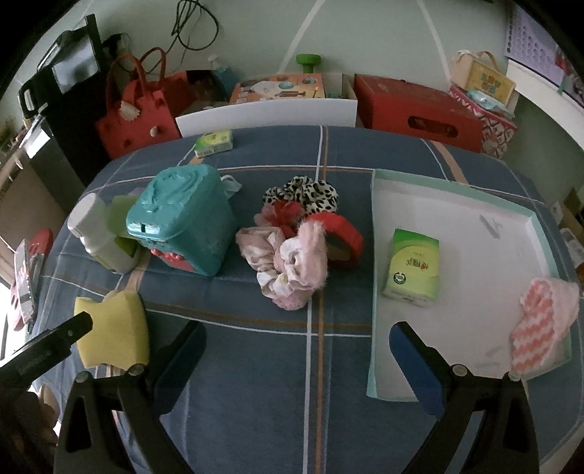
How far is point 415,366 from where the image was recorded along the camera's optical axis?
0.075 m

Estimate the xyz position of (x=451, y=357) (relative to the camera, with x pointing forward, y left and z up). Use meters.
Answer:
(0.149, -0.139, -0.090)

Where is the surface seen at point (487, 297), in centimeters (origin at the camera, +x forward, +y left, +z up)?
(17.2, -20.5, -4.3)

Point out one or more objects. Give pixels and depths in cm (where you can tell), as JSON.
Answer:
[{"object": "white tray", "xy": [474, 226], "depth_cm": 22.0}, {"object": "sponge", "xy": [112, 328], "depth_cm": 14.3}, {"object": "pink zigzag cloth", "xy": [544, 328]}, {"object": "green tissue pack", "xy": [410, 268], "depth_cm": 17.3}]

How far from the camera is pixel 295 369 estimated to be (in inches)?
6.41

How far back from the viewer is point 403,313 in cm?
17.7

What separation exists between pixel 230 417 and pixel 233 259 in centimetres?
15.1

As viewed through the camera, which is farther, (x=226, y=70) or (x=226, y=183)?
(x=226, y=70)

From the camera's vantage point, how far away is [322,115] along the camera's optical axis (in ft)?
1.291

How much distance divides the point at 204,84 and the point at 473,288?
30.67 inches

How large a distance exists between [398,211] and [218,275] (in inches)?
8.18

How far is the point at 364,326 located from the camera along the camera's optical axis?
0.583 feet

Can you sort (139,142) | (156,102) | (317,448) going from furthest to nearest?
1. (139,142)
2. (156,102)
3. (317,448)

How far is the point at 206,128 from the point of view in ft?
1.390

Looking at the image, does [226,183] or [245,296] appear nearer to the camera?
[245,296]

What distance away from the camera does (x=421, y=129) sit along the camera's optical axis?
41.4 cm

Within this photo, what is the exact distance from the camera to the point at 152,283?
21.4cm

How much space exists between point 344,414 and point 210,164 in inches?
14.48
